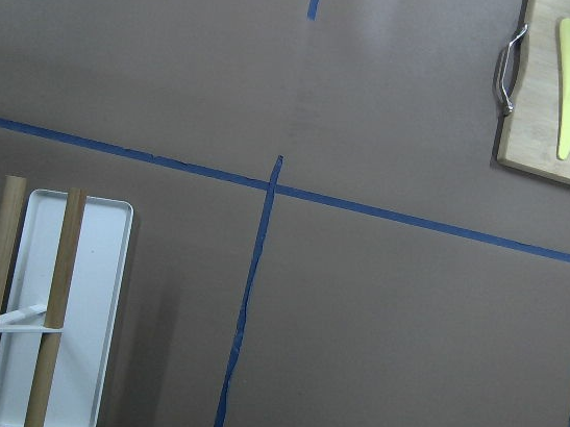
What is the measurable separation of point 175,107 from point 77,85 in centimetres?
10.8

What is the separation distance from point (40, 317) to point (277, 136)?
0.310 metres

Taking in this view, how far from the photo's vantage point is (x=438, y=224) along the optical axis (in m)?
0.564

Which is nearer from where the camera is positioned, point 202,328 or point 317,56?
point 202,328

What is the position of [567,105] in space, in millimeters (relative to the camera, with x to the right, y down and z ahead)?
(338, -129, 581)

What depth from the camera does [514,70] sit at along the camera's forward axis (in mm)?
592

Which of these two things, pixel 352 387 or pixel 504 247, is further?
pixel 504 247

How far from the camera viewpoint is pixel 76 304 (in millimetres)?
506

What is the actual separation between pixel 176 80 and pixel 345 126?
0.199 metres

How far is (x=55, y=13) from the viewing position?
533 mm

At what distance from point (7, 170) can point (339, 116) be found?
36.7cm

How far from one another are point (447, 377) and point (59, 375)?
0.417m

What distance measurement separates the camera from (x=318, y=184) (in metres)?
0.551

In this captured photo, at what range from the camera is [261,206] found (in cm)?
54.1

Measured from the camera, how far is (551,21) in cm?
59.0

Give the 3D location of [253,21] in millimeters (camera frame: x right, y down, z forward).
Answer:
(-36, -223, 560)

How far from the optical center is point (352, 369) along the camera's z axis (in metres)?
0.536

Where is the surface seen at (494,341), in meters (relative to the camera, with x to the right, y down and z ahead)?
(0.240, 0.146, 0.559)

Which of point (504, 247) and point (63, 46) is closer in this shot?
point (63, 46)

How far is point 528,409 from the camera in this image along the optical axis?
0.556 metres

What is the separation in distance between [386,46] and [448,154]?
5.87 inches
